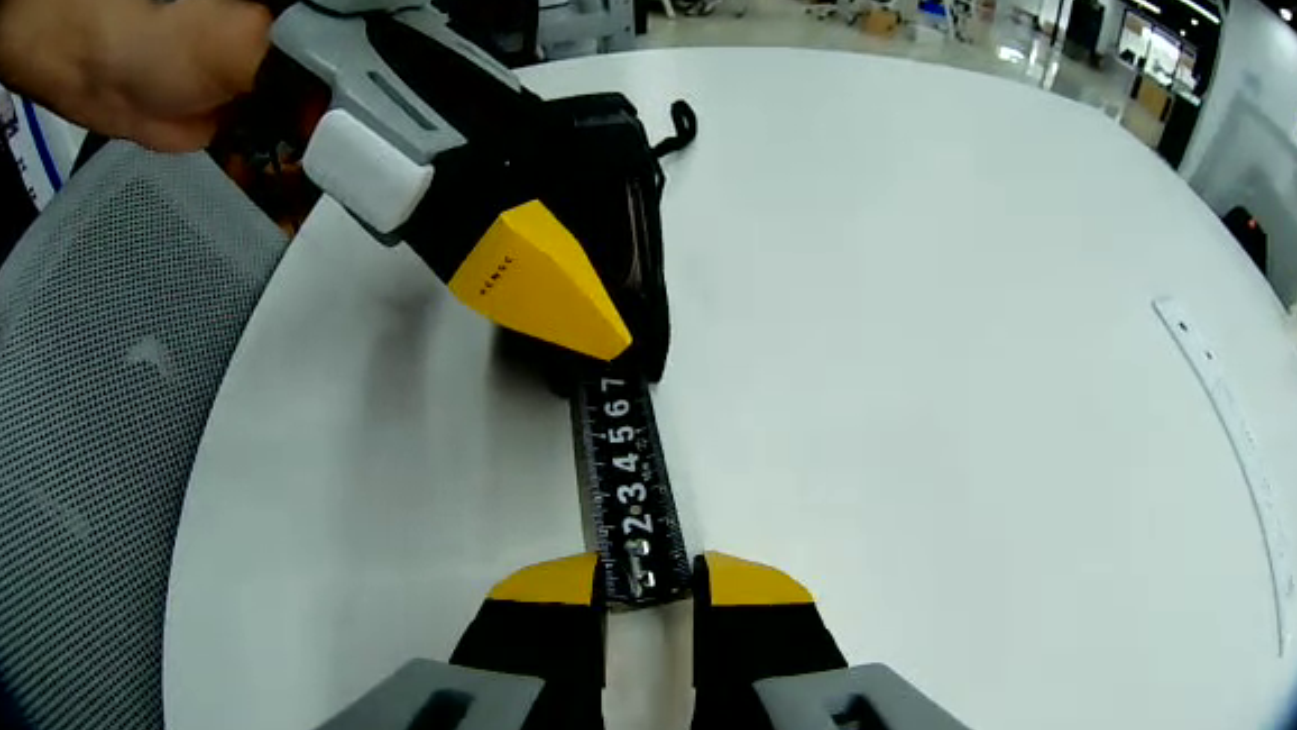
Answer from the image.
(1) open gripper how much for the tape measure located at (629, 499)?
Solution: 2.3 cm
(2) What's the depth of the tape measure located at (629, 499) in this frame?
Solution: 12.0 cm
